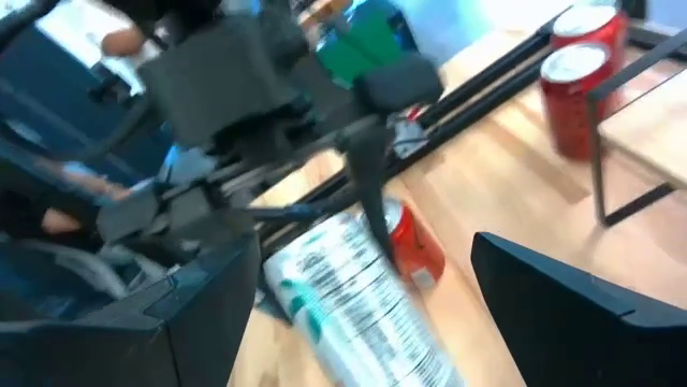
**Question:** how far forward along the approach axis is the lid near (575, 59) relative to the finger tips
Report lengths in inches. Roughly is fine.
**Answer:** 11 inches

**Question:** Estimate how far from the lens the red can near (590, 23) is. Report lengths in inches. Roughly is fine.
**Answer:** 14 inches

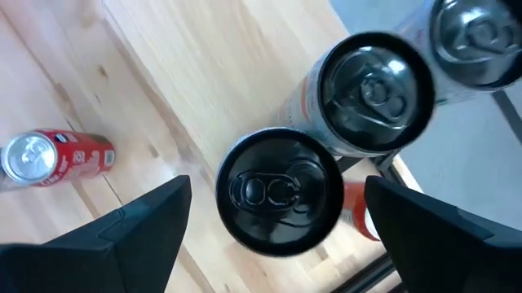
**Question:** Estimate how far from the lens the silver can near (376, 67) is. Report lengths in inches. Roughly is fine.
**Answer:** 5 inches

